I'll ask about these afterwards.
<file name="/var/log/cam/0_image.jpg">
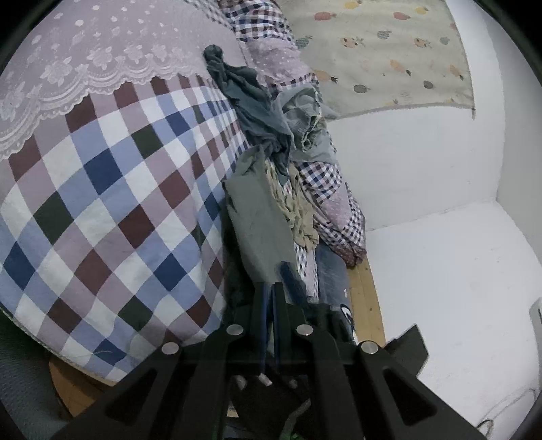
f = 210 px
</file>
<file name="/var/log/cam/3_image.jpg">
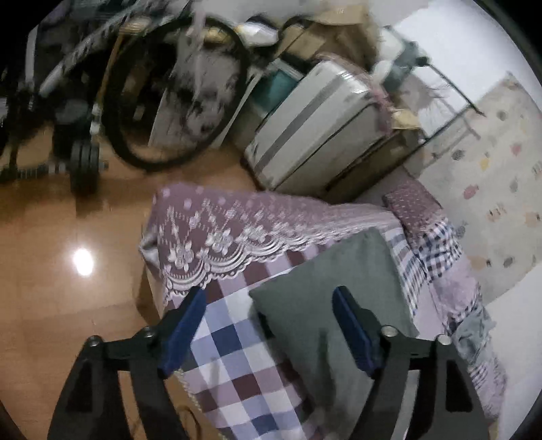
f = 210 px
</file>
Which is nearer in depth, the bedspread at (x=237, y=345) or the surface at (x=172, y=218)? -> The bedspread at (x=237, y=345)
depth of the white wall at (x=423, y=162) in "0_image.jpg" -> 1.277 m
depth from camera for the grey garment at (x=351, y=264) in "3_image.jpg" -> 0.229 m
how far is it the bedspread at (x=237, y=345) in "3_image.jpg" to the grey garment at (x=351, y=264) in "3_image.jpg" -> 0.155 m
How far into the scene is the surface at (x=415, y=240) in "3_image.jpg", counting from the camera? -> 0.701 m
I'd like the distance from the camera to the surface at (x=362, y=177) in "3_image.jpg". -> 1.141 m
